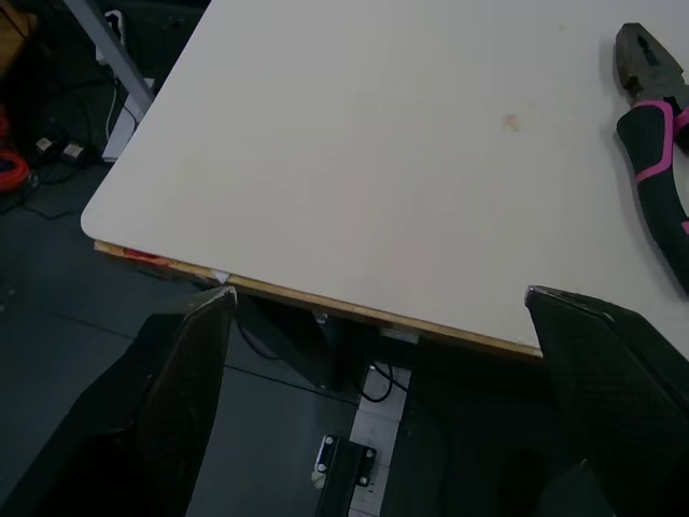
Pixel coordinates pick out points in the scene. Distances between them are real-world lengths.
Q: What distance is there between the point at (554, 365) and the point at (371, 287)?
A: Approx. 4.5 in
Q: Estimate the real-world distance between the point at (268, 153) and the pliers @ (657, 140).
A: Approx. 7.6 in
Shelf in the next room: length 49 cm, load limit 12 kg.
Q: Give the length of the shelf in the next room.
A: 49 cm
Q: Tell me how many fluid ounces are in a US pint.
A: There are 16 US fluid ounces in a US pint.
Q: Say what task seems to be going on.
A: Possibly picking up a hand tool
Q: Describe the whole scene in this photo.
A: A white tabletop with a wooden edge fills much of the view, with a hand tool lying at its right side. Two dark gripper fingers reach in from the bottom corners. Below and beside the table are a dark grey floor, some cables and a few pieces of equipment.
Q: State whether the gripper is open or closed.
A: Open
